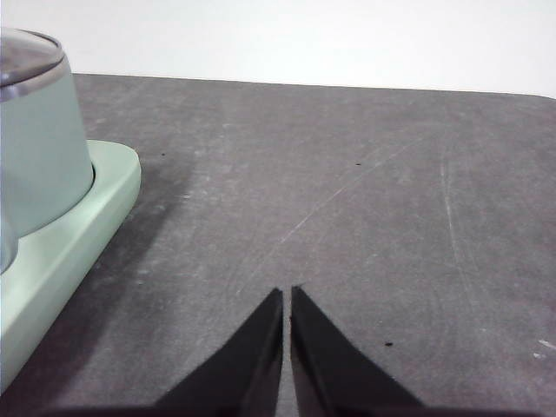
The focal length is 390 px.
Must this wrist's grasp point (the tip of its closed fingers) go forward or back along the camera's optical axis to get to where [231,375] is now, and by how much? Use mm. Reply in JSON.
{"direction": "back", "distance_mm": 48}

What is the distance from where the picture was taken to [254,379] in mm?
75

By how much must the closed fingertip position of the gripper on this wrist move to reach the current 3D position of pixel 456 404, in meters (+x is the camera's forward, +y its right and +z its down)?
(0.097, 0.095, 0.081)

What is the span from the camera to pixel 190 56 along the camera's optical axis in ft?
2.222

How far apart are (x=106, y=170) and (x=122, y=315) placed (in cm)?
11.4

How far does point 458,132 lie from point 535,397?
393 millimetres

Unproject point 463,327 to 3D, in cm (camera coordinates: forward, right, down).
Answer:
(26.5, 12.0, 8.1)

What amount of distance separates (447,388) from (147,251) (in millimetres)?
233

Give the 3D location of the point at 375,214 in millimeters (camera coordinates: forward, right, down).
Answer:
(372, 86, 7)

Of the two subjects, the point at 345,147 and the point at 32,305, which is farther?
the point at 345,147

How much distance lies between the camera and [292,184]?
0.410 m

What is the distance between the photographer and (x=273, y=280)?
0.965 feet

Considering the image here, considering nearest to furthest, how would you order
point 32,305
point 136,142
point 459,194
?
1. point 32,305
2. point 459,194
3. point 136,142

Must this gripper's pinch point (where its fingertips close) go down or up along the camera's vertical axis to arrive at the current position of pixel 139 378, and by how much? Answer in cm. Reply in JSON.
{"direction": "down", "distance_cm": 6.8}

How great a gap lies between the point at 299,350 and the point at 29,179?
0.205m

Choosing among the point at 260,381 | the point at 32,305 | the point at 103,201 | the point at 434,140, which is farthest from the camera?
the point at 434,140

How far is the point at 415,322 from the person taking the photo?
267 millimetres

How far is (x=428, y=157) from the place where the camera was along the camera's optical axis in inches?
18.64

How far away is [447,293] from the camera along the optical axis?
0.953ft

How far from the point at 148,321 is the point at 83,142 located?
0.134m

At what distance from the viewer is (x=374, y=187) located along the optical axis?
1.351 feet

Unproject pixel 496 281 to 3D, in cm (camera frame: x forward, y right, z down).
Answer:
(30.2, 16.2, 5.7)

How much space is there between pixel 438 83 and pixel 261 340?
701 mm

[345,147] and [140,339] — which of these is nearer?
[140,339]

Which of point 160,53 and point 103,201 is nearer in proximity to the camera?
point 103,201

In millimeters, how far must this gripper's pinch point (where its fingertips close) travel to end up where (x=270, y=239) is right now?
212

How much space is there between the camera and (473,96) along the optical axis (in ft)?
2.216
